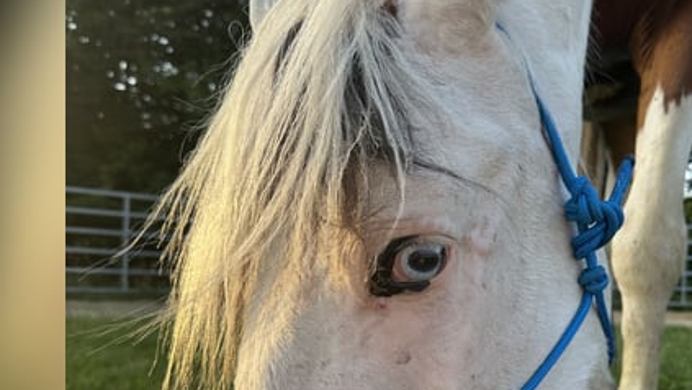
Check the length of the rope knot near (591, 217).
0.053 meters

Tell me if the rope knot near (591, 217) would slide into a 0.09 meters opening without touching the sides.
yes

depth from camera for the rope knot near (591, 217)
0.586 meters

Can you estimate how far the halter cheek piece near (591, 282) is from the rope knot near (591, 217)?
0.047 meters

